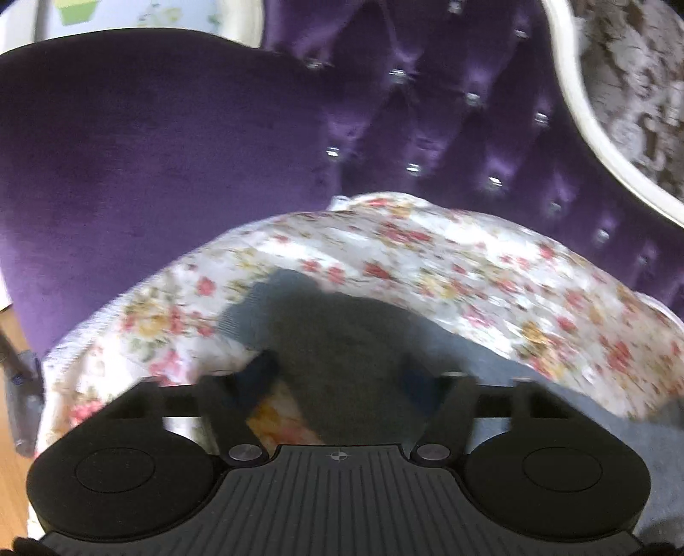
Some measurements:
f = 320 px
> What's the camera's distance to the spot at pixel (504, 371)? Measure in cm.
16.2
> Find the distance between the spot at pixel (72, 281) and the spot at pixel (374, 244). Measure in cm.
22.1
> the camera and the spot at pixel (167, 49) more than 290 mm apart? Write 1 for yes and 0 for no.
0
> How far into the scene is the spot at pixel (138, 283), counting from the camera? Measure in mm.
170
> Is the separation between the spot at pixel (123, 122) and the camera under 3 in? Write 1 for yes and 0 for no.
0
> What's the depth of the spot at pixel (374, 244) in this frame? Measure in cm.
25.2
